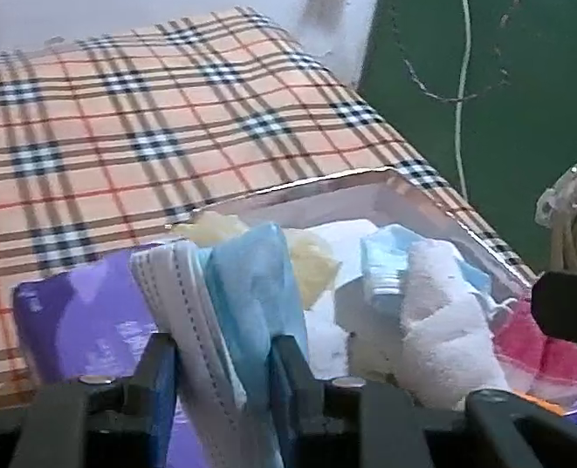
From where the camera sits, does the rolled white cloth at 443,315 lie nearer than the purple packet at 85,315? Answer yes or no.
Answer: No
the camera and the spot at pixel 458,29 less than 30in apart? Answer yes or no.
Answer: No
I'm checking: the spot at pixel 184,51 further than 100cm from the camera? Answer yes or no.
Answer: No
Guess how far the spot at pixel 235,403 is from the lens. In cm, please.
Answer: 14.3cm
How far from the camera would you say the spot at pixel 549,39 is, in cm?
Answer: 87.1cm
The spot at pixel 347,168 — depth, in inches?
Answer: 21.0in
